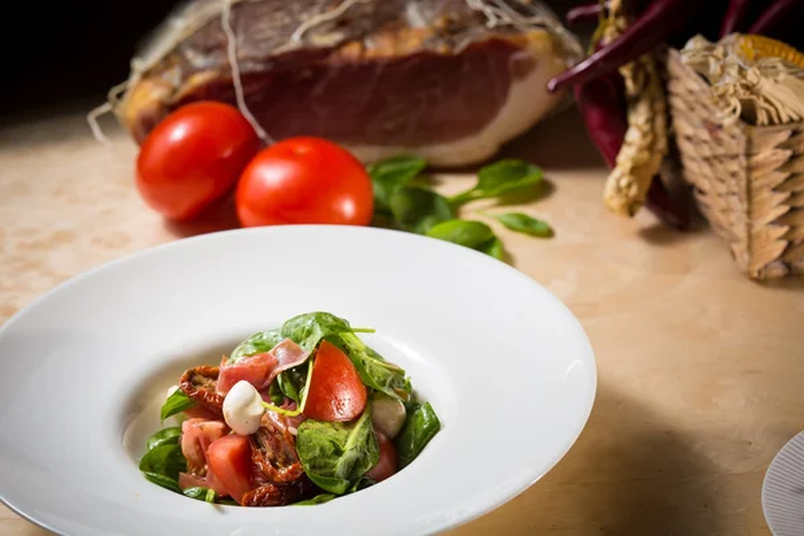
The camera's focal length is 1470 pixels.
which one is more distant the basil leaf at 499,181 or the tomato slice at 334,387
Farther: the basil leaf
The red tomato with stem at 304,186 — how long is it (cm)?
Maybe 8 centimetres.
Which object has the greater depth, the salad or the red tomato with stem at 304,186?
The red tomato with stem, by depth.
